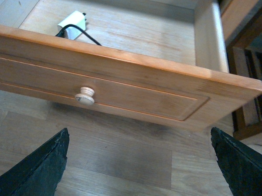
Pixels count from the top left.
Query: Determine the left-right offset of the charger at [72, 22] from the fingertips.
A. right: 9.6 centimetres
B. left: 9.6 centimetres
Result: B
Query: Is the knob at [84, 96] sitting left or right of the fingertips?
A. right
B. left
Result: B
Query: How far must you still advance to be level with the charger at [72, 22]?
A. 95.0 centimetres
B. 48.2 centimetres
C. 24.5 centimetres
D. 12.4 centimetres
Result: C
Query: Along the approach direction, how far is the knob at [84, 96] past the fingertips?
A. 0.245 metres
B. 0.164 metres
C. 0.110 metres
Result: C
